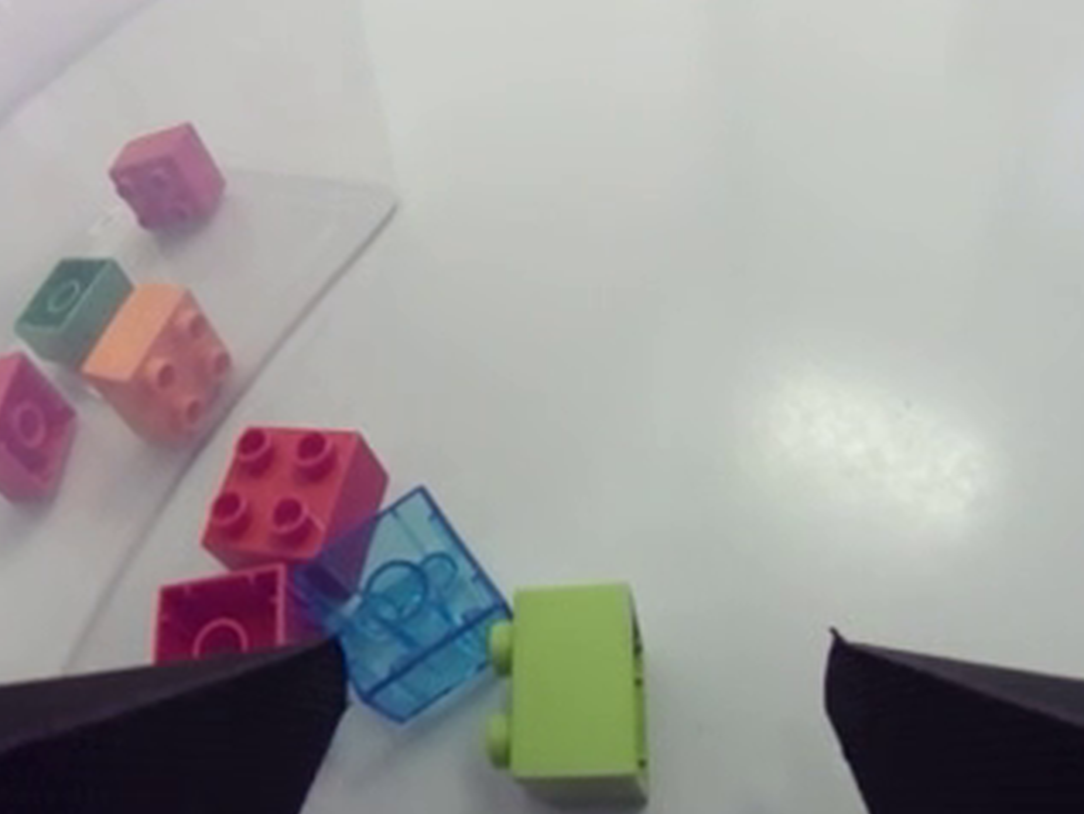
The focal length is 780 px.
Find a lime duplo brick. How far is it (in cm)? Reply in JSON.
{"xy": [572, 706], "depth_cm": 11.4}
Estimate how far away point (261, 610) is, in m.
0.146
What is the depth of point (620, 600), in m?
0.122
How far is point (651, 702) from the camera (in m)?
0.143
